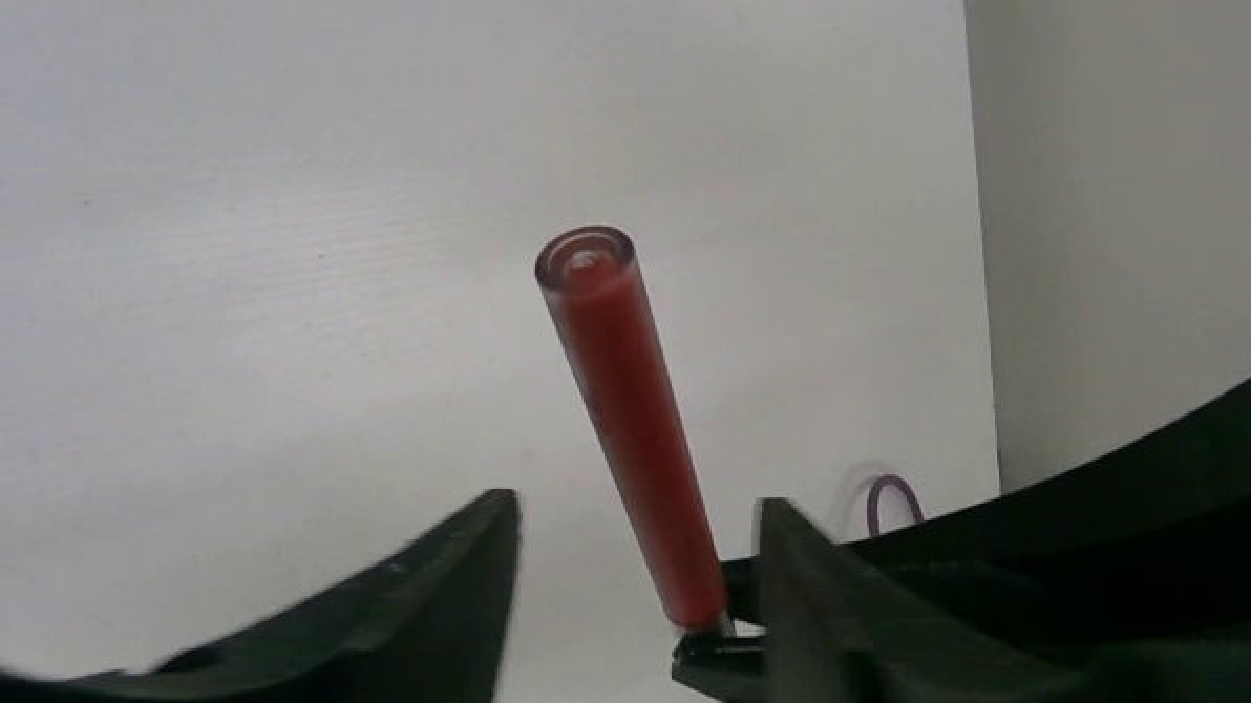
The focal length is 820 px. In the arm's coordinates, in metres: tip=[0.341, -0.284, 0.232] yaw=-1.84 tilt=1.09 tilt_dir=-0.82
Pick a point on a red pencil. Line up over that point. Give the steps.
Red pencil: pixel (628, 424)
Where the gripper would land: (633, 509)
Gap right in the image: about -0.020 m
Gap up in the image: about 0.016 m
Image right, in the arm's axes = (cos(yaw), sin(yaw)) = (cos(-1.84), sin(-1.84)) = (-0.266, -0.964)
Image up, in the arm's axes = (-sin(yaw), cos(yaw)) = (0.964, -0.266)
Move = gap right * image right + gap up * image up = -0.020 * (-0.266, -0.964) + 0.016 * (0.964, -0.266) = (0.021, 0.015) m
New position = tip + move = (0.341, -0.284) + (0.021, 0.015) = (0.362, -0.269) m
Distance to move = sqrt(0.021^2 + 0.015^2) = 0.026 m
Lined up before moving (within 0.02 m)? 0.026 >= 0.02, so no
